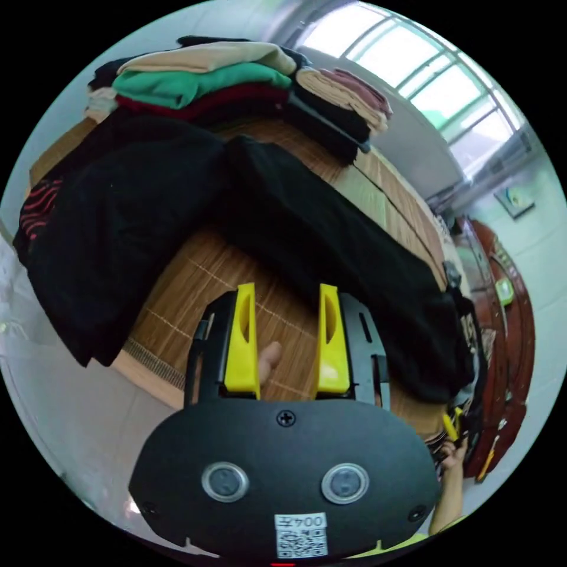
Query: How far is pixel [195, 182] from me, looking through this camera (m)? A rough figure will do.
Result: 0.12 m or so.
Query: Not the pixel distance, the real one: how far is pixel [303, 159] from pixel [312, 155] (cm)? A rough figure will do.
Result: Roughly 6 cm.
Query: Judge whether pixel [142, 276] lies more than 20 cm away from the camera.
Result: no
